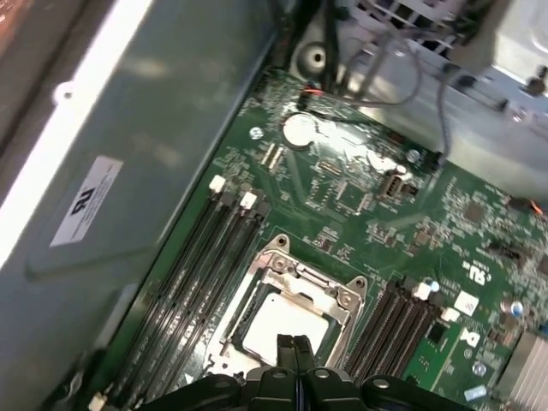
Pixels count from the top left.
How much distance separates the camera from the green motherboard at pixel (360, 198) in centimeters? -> 21.5
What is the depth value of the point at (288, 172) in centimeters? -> 21.4
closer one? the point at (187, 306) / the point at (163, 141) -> point at (163, 141)
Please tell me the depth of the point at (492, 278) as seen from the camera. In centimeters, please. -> 21.5
